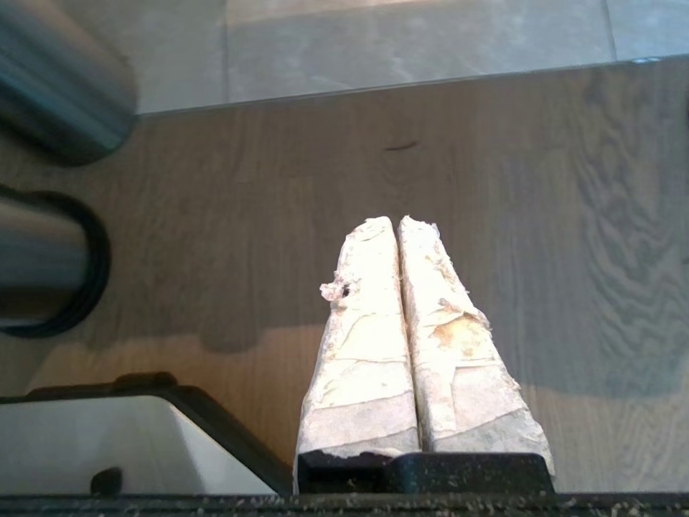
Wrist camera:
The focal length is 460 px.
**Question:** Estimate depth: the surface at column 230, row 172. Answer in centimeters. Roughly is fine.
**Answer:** 73

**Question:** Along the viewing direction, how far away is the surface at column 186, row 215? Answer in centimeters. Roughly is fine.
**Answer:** 73

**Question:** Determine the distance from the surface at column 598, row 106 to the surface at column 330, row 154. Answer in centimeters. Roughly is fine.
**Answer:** 41

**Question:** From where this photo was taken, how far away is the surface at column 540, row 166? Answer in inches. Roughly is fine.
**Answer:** 27

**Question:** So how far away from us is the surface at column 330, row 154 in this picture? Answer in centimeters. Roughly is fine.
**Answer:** 72

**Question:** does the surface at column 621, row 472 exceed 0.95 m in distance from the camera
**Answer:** No

